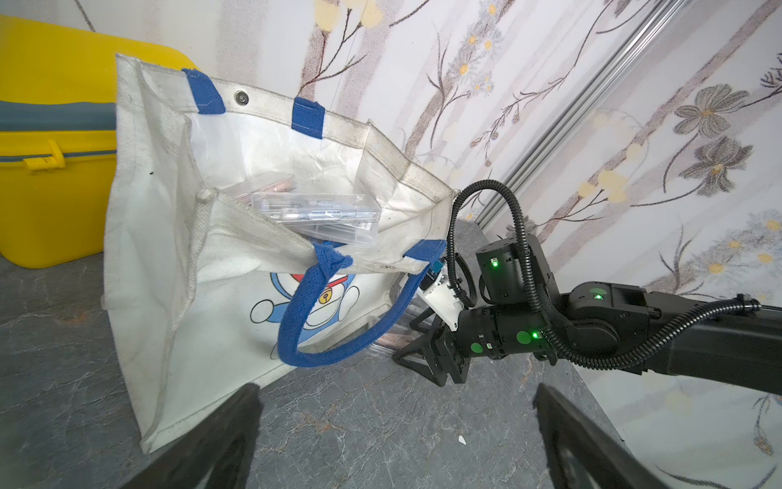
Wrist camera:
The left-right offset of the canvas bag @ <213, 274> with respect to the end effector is 11 cm to the left.
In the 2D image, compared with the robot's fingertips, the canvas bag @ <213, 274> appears higher.
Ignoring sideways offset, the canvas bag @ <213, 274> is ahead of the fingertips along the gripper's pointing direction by 8 cm.
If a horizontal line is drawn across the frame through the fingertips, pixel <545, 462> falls below it.
